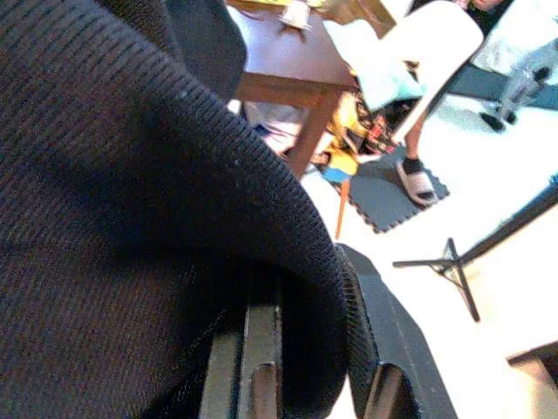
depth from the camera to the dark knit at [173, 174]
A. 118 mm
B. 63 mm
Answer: B
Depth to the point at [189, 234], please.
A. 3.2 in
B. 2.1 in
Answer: A
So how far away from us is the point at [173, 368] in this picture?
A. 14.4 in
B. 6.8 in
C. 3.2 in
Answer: C
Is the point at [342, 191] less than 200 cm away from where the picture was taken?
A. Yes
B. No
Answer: A
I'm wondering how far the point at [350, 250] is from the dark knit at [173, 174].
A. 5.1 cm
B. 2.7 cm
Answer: A
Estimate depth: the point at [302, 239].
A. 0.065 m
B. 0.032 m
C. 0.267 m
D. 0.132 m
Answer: A
